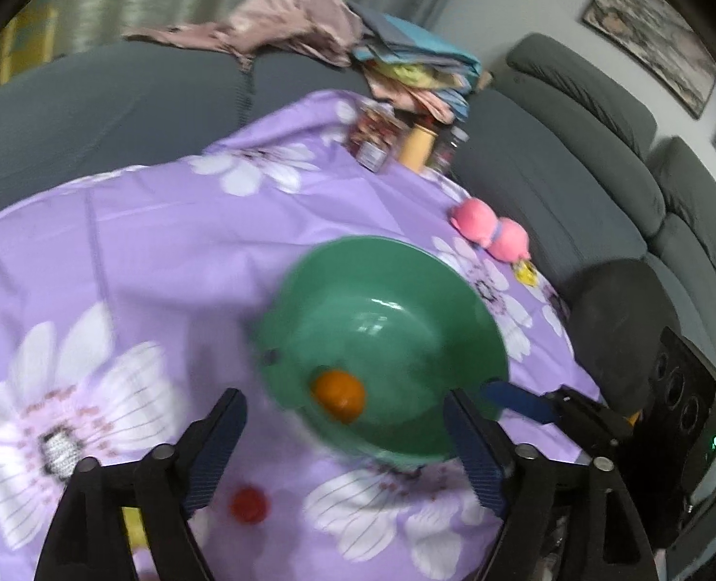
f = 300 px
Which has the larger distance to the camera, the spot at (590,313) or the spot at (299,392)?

The spot at (590,313)

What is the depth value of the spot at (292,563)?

5.5 inches

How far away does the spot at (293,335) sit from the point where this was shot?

9.5 inches

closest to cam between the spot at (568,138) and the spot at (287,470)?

The spot at (287,470)

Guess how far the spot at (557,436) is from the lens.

12.6 inches

